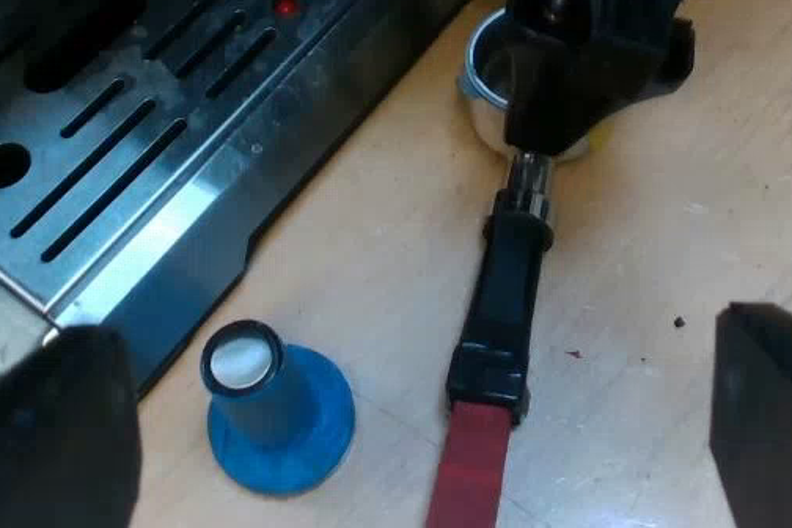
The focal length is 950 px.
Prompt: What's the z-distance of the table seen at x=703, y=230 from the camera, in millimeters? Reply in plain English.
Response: The range from the camera to the table seen at x=703, y=230 is 363 mm.

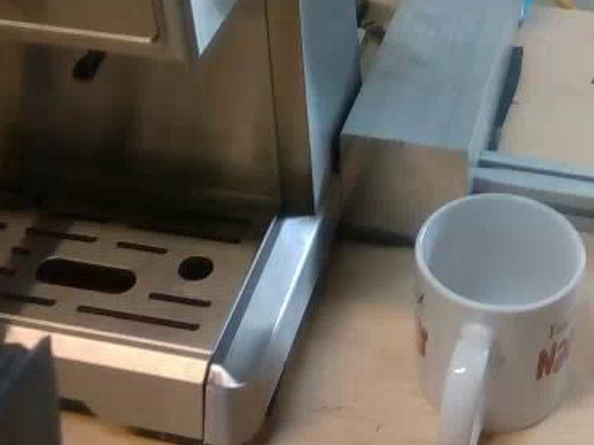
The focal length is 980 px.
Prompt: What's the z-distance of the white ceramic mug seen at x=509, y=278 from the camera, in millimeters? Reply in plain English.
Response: The range from the camera to the white ceramic mug seen at x=509, y=278 is 528 mm.

